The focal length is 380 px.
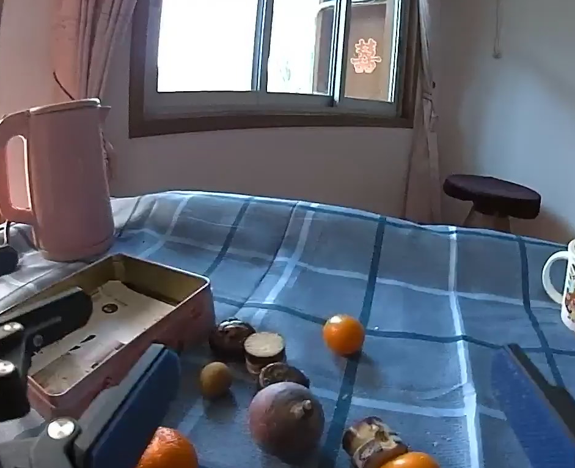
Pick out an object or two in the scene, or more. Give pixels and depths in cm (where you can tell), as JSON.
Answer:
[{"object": "pink kettle", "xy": [58, 181], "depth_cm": 46.1}, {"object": "open pink tin box", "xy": [171, 309]}, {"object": "purple passion fruit", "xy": [286, 423], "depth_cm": 20.6}]

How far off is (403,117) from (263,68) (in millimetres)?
1178

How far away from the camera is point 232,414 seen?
0.26m

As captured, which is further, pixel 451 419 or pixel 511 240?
pixel 511 240

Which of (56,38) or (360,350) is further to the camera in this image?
(56,38)

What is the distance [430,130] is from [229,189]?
153.0 cm

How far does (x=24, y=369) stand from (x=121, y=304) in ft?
1.00

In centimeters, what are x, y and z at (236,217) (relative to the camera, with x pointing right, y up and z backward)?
(-7.6, 2.5, -55.8)

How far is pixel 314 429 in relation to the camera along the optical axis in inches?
8.29

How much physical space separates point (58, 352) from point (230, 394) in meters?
0.18

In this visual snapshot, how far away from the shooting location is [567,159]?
1.88 m

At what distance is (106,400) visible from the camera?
82 millimetres

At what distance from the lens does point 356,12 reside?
192.3 centimetres

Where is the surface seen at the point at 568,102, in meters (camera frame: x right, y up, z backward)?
(1.760, 0.863, -1.776)

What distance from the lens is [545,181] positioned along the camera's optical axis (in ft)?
6.66

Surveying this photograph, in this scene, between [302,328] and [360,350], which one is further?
[302,328]

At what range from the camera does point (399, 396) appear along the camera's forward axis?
10.82 inches

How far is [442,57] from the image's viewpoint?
2.37 m
